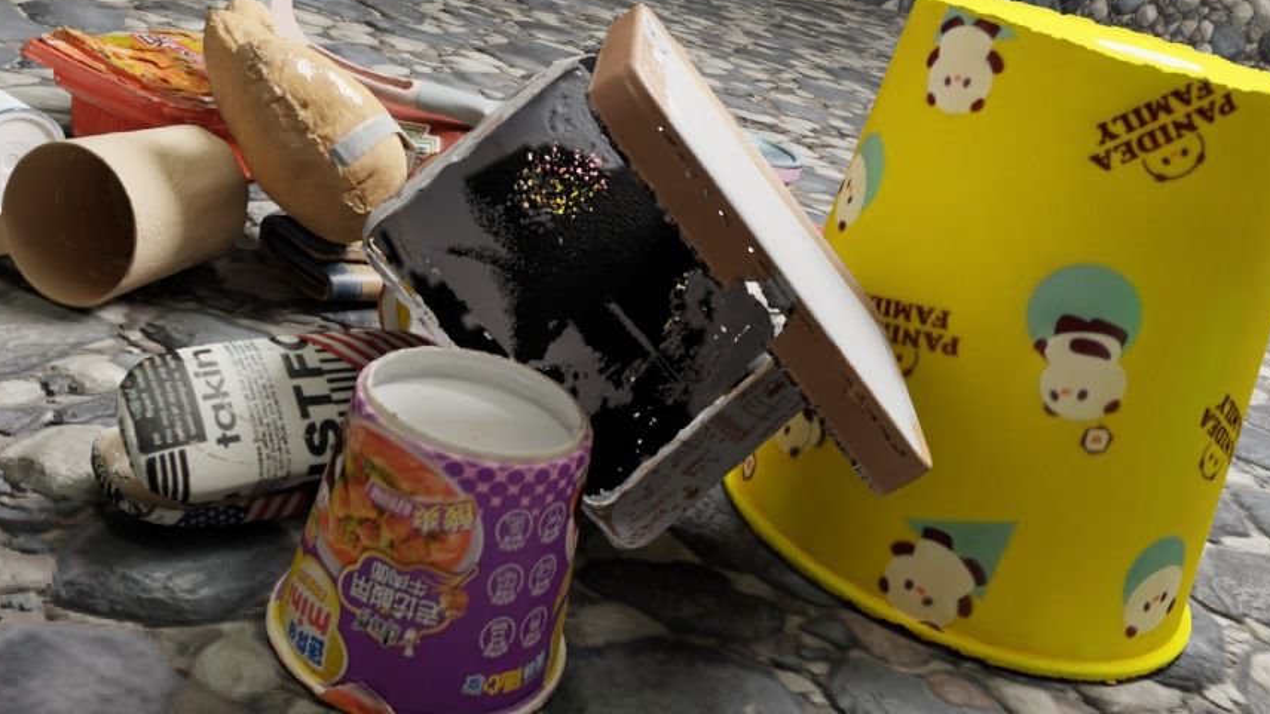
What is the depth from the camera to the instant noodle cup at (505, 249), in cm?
67.8
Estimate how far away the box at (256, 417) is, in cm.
56.5
